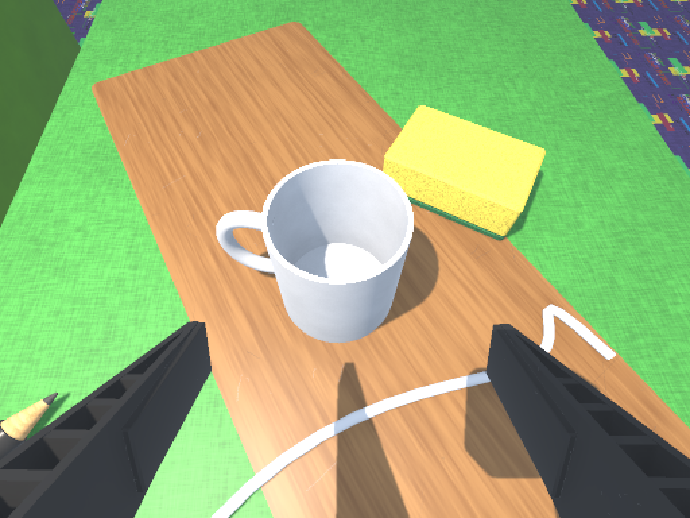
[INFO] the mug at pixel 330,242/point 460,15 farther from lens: Point 460,15.
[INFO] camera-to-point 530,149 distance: 0.30 m.
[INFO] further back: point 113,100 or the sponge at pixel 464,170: Point 113,100.
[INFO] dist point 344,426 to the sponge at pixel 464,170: 0.20 m.
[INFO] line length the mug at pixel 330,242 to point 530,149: 0.17 m.
